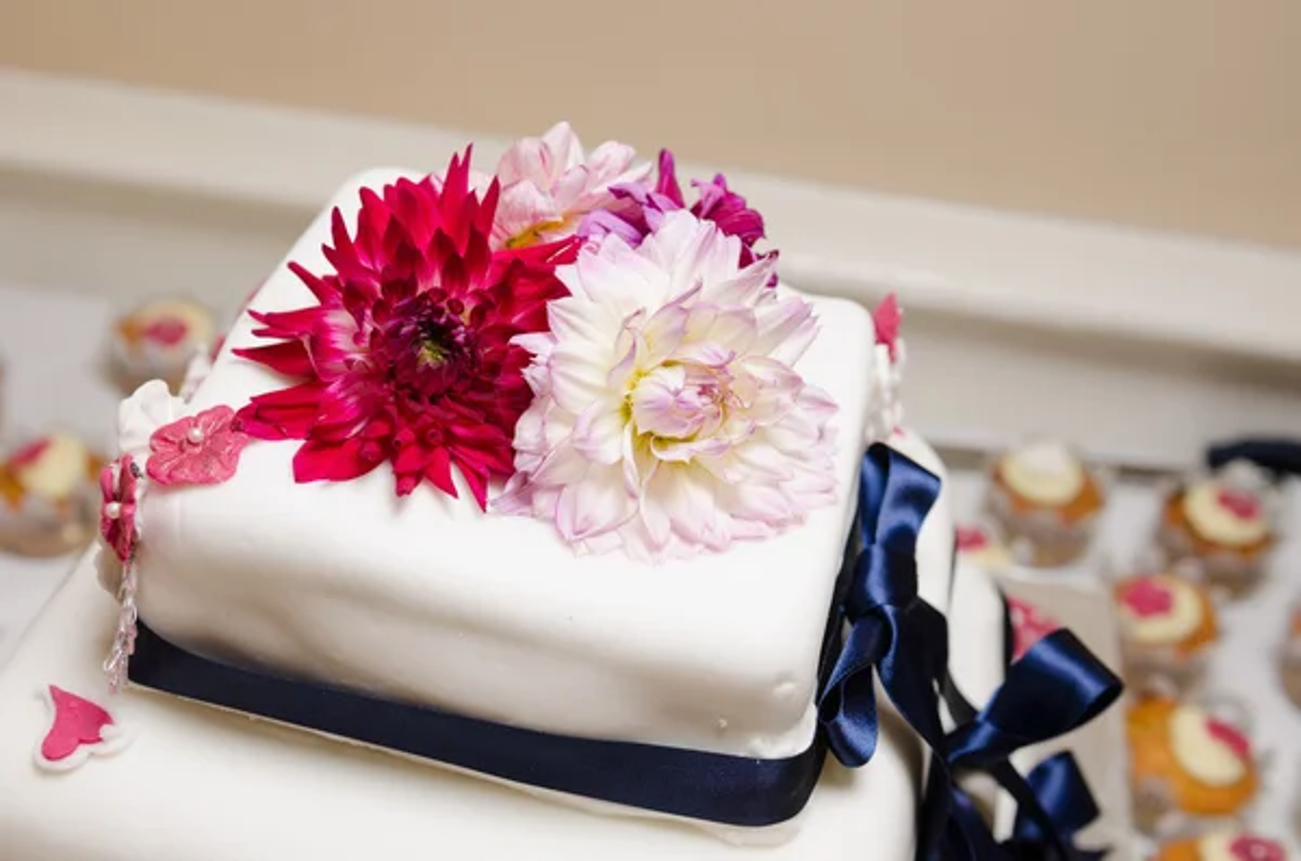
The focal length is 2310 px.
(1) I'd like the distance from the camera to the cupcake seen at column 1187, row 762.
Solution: About 0.818 m.
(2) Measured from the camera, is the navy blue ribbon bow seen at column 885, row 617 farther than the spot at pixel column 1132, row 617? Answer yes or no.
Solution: No.
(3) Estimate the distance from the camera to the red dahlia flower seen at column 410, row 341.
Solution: About 0.499 m.
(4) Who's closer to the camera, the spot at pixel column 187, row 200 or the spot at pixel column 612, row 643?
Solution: The spot at pixel column 612, row 643.
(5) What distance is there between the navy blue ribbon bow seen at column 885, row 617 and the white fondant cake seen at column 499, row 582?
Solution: About 0.105 m.
